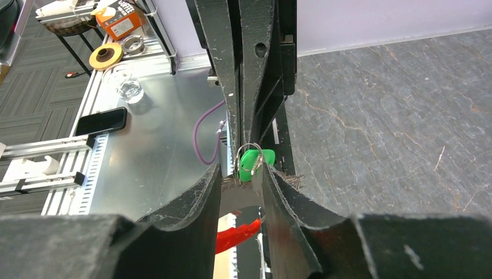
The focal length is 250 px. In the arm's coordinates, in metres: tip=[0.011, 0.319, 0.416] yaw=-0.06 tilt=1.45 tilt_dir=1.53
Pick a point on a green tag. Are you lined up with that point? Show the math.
Green tag: pixel (248, 159)
Spot straight below the gripper: (248, 188)
Error right in the picture ≈ 0.003 m
Error up in the picture ≈ 0.012 m
Picture right, in the arm's axes = (cos(yaw), sin(yaw)) = (cos(-0.06), sin(-0.06)) = (0.998, -0.060)
Picture up, in the arm's axes = (-sin(yaw), cos(yaw)) = (0.060, 0.998)
Move = error right × picture right + error up × picture up = 0.003 × (0.998, -0.060) + 0.012 × (0.060, 0.998) = (0.004, 0.012) m
Goal = tip + move = (0.011, 0.319) + (0.004, 0.012) = (0.015, 0.331) m
Length of the move = √(0.004² + 0.012²) = 0.013 m
Lined up (within 0.02 m)? 0.013 < 0.02, so yes
